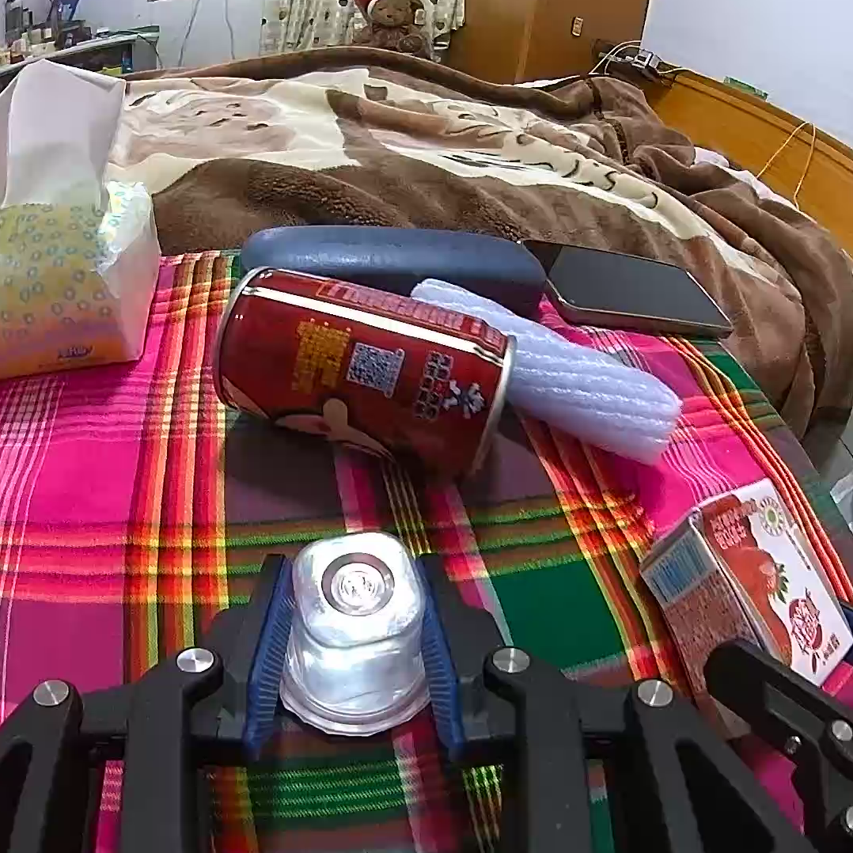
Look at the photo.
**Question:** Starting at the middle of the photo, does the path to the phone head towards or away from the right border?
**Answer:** Towards

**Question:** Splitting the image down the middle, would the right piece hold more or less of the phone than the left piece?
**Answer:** More

